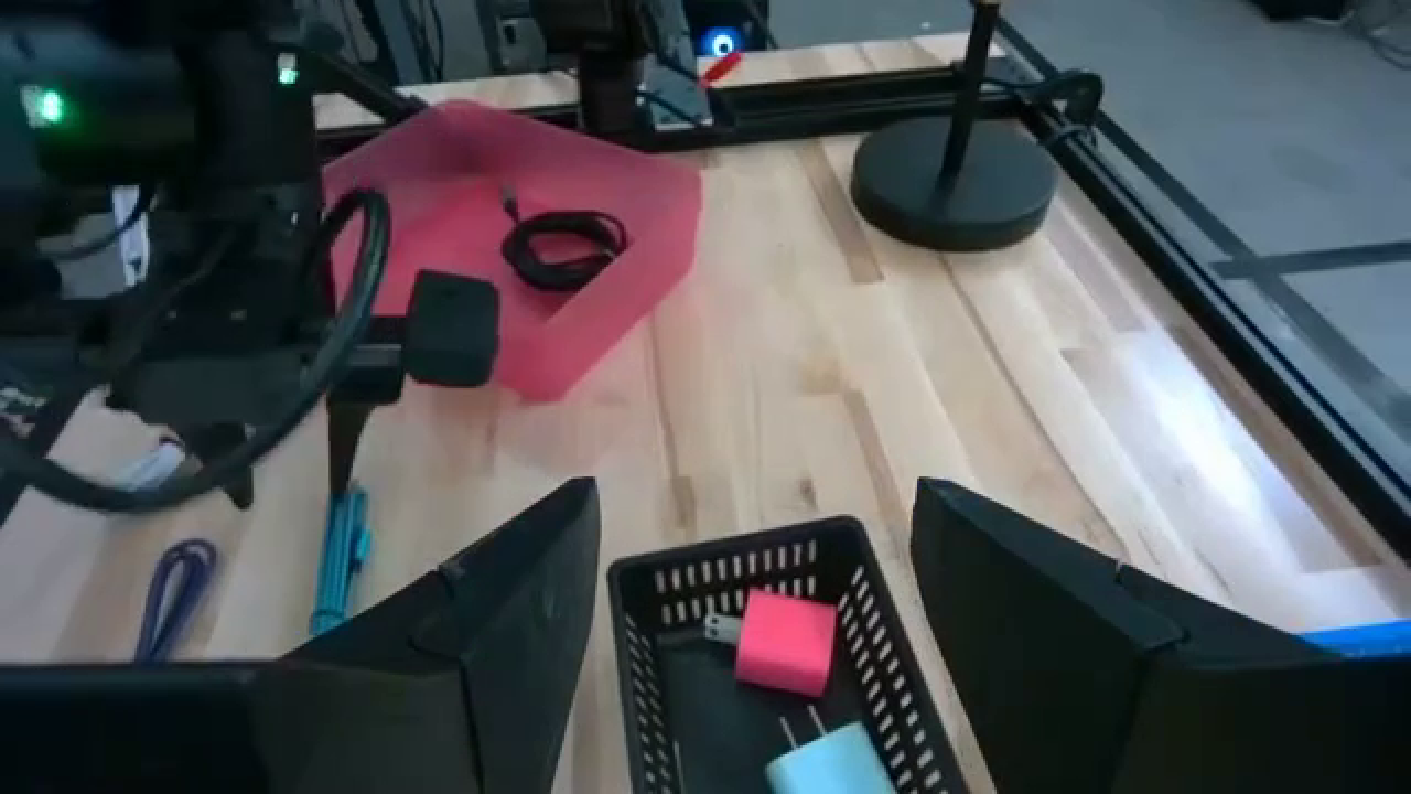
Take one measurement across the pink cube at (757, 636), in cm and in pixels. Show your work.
True span: about 6.0 cm
Opposite edges: (704, 623), (832, 655)
Span in the image = sqrt((832 - 704)^2 + (655 - 623)^2) = 132 px
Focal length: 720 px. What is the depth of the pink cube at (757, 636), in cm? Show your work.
Distance = focal length * true span / span in the image = 720 * 6.0 / 132 = 32.7 cm
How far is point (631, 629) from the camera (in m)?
0.309
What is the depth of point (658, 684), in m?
0.322
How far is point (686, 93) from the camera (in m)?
0.643
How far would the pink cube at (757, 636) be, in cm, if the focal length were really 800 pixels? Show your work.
Distance = focal length * true span / span in the image = 800 * 6.0 / 132 = 36.4 cm
